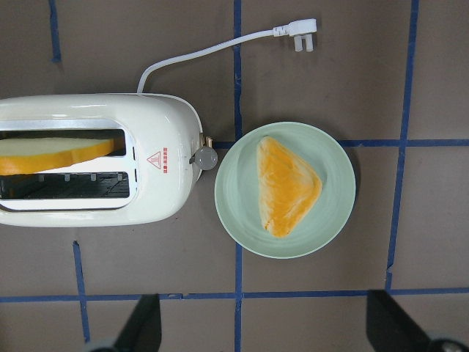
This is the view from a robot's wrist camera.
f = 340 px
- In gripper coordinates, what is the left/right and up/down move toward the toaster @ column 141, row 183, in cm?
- left by 10.6 cm and up by 3.5 cm
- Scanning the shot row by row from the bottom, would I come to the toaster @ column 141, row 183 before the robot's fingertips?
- no
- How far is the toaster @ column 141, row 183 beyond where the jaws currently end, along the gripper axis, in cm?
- roughly 17.7 cm
